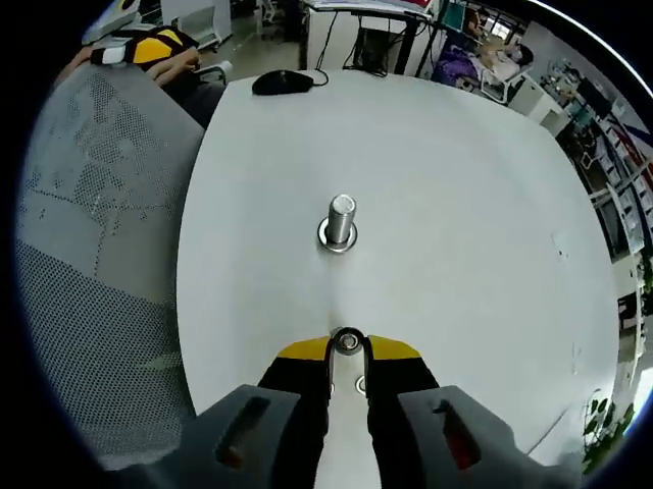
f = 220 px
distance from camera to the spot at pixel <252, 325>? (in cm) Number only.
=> 17.5
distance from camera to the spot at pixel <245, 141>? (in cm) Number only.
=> 25.6
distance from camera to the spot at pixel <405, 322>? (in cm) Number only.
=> 19.0
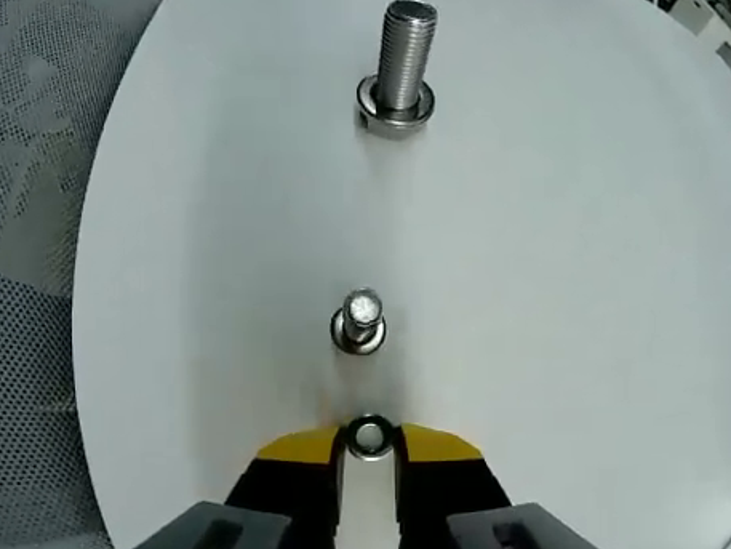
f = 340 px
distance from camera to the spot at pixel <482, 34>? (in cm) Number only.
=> 18.6
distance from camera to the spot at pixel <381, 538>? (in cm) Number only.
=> 11.2
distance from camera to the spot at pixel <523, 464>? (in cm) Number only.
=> 12.2
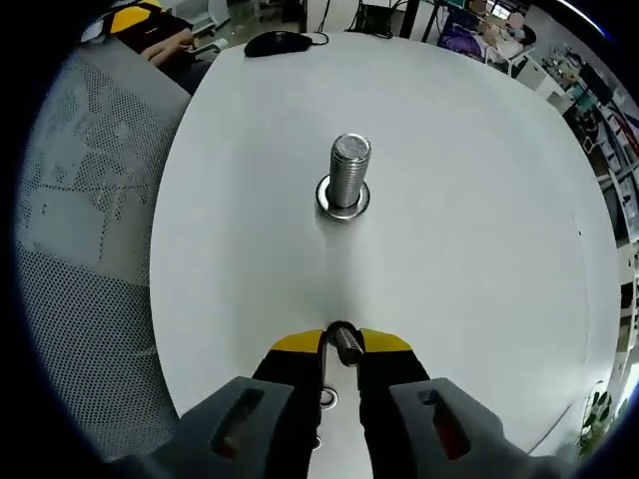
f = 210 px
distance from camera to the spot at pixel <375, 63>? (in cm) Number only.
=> 23.2
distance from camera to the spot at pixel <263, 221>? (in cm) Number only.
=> 15.2
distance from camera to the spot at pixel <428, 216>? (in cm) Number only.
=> 16.0
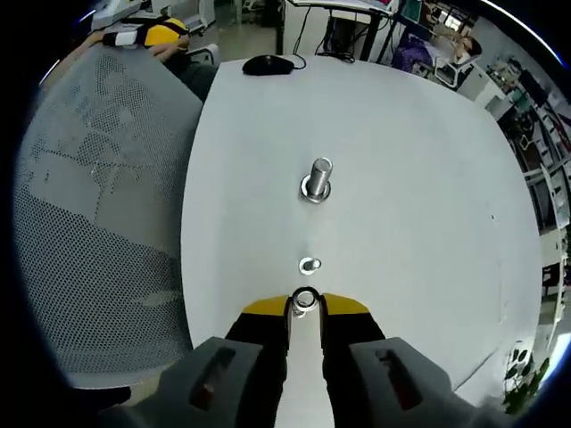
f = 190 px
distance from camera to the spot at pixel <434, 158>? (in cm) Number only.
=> 28.1
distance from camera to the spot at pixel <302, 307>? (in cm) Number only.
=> 11.7
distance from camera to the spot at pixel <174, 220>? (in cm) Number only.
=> 23.6
